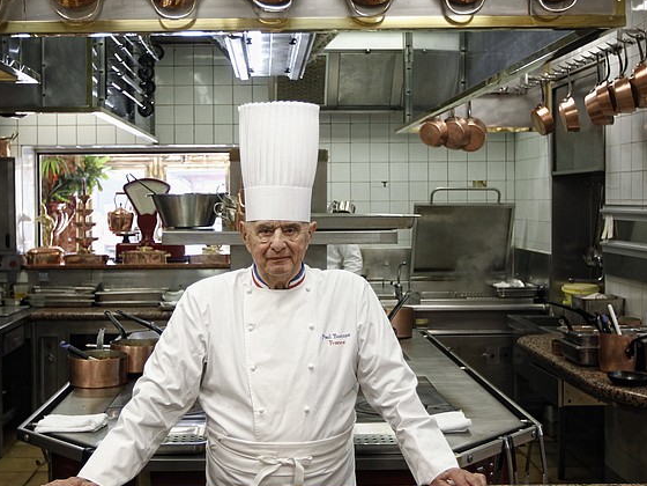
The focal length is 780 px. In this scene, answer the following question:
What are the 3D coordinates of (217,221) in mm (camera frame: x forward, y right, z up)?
(3873, -530, 107)

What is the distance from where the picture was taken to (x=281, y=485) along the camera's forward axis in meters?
2.19

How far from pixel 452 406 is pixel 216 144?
449 centimetres

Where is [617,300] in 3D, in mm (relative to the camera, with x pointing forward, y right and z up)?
(4913, 1820, -354)

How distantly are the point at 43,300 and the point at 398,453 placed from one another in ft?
14.7

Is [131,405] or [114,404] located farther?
[114,404]

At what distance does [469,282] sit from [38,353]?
3.74 meters

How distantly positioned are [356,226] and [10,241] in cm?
391

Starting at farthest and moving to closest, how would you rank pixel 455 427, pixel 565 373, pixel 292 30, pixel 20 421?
pixel 20 421 → pixel 565 373 → pixel 455 427 → pixel 292 30

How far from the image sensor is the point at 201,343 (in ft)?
7.40

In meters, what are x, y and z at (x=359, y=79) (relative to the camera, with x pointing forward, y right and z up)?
(6.56, 0.31, 1.38)

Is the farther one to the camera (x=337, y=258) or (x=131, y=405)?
(x=337, y=258)

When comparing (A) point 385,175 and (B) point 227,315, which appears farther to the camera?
(A) point 385,175

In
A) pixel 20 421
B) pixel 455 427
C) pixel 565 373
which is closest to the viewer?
pixel 455 427

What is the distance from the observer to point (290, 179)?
2.26m

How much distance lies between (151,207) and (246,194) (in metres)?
4.46

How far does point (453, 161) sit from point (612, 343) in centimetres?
352

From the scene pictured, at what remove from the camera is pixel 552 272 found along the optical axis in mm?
6197

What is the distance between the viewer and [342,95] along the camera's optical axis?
21.7 ft

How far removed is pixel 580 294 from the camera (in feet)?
17.9

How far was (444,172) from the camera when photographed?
7.08m

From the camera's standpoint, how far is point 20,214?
257 inches

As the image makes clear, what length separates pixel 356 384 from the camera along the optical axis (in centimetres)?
232
